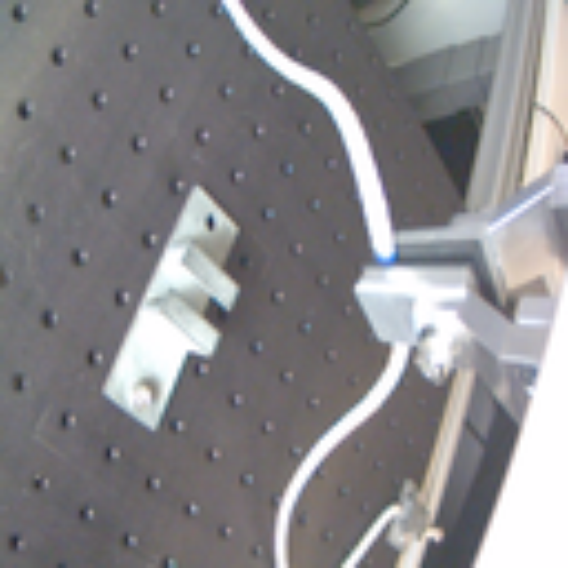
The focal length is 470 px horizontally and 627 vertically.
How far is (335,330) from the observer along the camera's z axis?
28.0 centimetres

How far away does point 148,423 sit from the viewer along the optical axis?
208 mm

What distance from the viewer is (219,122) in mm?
232

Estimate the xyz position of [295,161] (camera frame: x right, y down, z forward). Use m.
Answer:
(0.009, -0.052, 0.262)

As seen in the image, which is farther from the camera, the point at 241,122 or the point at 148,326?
the point at 241,122

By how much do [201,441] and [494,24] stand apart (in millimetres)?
853

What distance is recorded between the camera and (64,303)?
0.609 ft

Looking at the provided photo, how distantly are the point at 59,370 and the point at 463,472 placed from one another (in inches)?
13.20

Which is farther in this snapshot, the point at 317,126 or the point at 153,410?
the point at 317,126

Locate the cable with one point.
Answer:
(335,99)

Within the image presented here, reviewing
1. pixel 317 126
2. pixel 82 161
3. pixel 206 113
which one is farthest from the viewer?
pixel 317 126

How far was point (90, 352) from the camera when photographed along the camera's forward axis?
194mm

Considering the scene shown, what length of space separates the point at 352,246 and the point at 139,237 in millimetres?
138

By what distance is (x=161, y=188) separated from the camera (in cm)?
21.3

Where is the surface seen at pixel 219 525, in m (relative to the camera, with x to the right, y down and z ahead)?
(-0.032, 0.096, 0.231)

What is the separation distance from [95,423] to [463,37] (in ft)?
2.948

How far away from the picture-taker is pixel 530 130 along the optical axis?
412mm

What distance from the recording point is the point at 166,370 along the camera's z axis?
0.212 m
